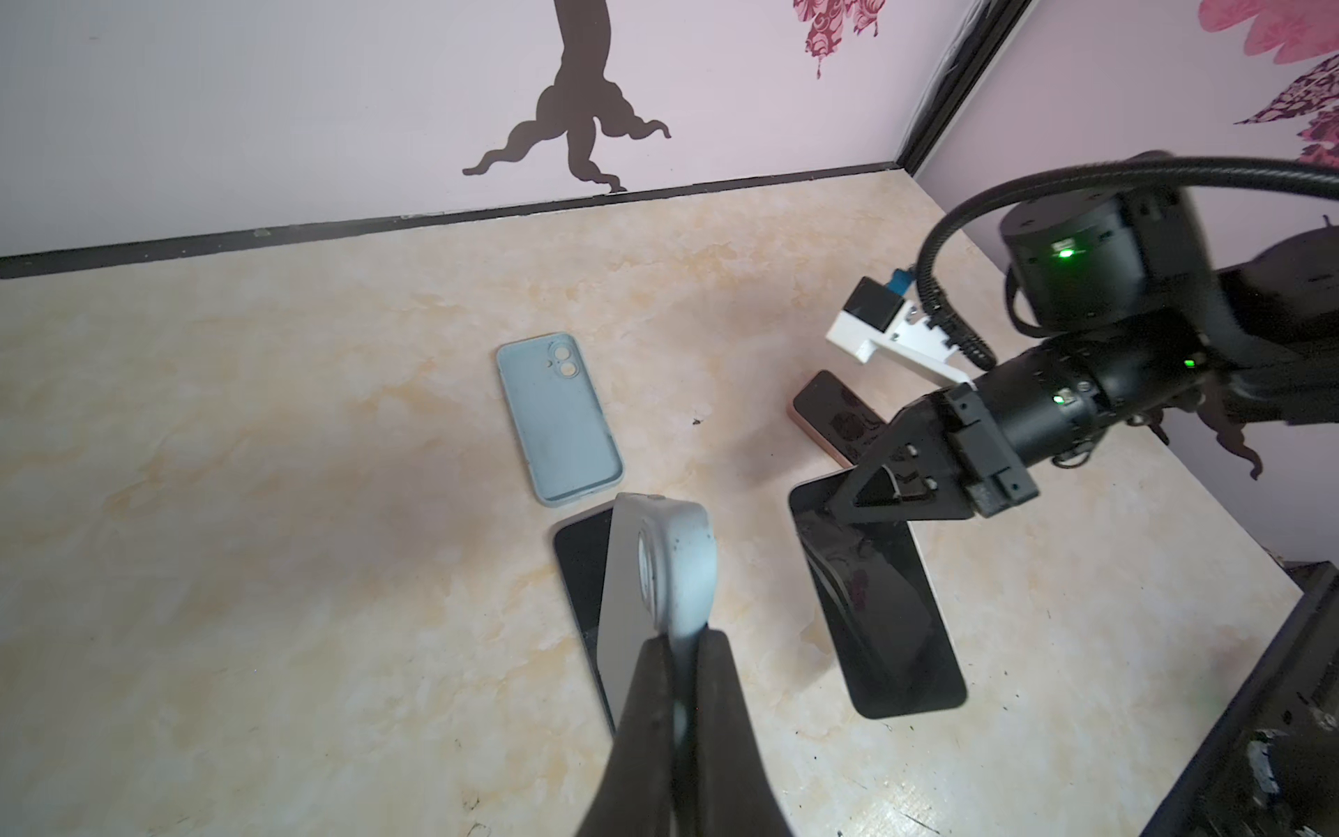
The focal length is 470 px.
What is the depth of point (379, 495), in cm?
34.6
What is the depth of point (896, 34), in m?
0.656
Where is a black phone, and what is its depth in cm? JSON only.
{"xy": [881, 612], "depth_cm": 30.0}
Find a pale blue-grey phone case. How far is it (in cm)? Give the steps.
Pixel: (569, 448)
Opposite edges: (532, 338), (585, 495)
Span in the image = sqrt((585 - 532)^2 + (495 - 338)^2) = 166 px
Physical span: about 15.0 cm
Depth = focal length * physical span / span in the image = 470 * 15.0 / 166 = 42.5 cm
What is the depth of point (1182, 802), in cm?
36.7
